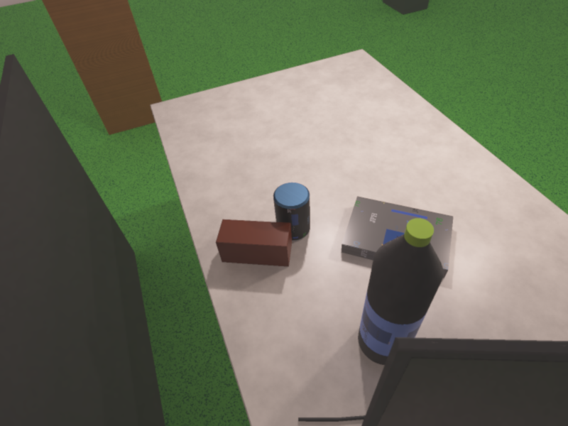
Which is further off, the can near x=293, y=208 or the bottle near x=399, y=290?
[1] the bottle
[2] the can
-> [2] the can
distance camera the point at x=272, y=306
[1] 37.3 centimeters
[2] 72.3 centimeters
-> [2] 72.3 centimeters
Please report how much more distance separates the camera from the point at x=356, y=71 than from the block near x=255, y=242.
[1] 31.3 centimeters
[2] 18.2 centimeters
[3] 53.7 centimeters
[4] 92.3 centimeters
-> [3] 53.7 centimeters
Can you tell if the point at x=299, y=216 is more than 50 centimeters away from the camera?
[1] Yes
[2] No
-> [1] Yes
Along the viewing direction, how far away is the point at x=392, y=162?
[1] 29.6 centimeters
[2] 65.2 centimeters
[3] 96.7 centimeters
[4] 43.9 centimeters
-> [3] 96.7 centimeters
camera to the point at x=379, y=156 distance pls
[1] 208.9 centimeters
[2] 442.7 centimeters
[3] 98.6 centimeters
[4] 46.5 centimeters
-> [3] 98.6 centimeters
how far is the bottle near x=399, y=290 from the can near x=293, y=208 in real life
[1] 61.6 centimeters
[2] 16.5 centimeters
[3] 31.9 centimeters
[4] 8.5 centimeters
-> [3] 31.9 centimeters
